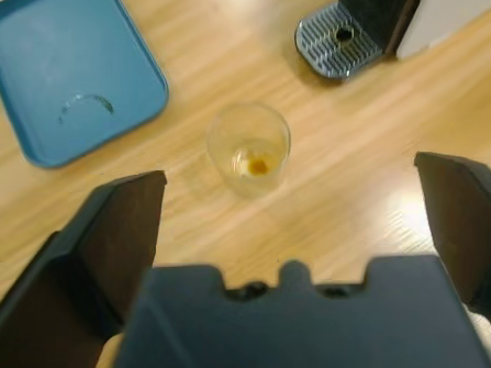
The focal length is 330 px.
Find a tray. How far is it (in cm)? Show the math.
Location: (79, 80)
Edges: (2, 98), (135, 28)
Span in pixels = √((135 - 2)² + (98 - 28)²) = 150 px
True span ≈ 17.1 cm
Depth = focal length × true span / span in pixels = 330 × 17.1 / 150 = 37.6 cm
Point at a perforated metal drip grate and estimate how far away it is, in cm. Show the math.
Location: (334, 43)
Edges: (310, 16), (356, 69)
Span in pixels = √((356 - 310)² + (69 - 16)²) = 70 px
True span ≈ 8.0 cm
Depth = focal length × true span / span in pixels = 330 × 8.0 / 70 = 37.7 cm
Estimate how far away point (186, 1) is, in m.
0.40
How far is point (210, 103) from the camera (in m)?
0.37
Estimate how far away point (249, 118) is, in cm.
31.7
